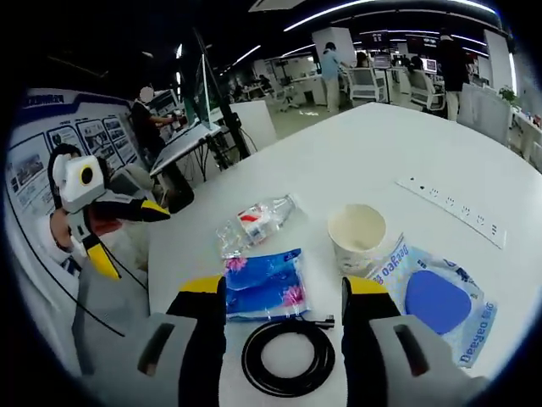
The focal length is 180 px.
Q1. I need the actual distance from the point at (407, 131) to the point at (274, 255), not the on-screen one. Spell it out.
A1. fifty-eight centimetres

Q2. Please tell me the depth of the point at (353, 231) as seen from the camera. Spell it out.
A2. twenty-two centimetres

Q3. How far away from the viewer does the point at (398, 211) sit? Spell it out.
A3. twenty-seven centimetres

Q4. For this image, determine the depth of the point at (407, 131). Spell it out.
A4. forty-seven centimetres

Q5. How far from the camera would you say the point at (186, 161) is? Spell it out.
A5. one hundred sixty-seven centimetres

Q6. Can you tell me which is farther away, the point at (321, 218) or the point at (246, 197)?
A6. the point at (246, 197)

Q7. What's the camera depth reading for the point at (274, 255)? Spell it out.
A7. twenty-eight centimetres

